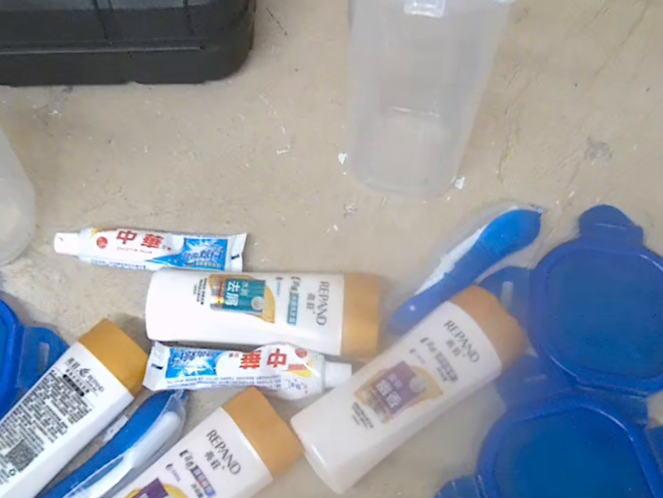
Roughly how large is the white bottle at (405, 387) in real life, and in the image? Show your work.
True span ≈ 11.9 cm
Opposite edges: (308, 461), (507, 312)
Span in pixels = √((507 − 308)² + (461 − 312)²) = 249 px
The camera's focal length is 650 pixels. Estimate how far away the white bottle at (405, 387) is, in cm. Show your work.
Depth = focal length × true span / span in pixels = 650 × 11.9 / 249 = 31.1 cm
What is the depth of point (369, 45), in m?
0.292
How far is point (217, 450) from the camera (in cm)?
29.6
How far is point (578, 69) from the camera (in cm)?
41.6
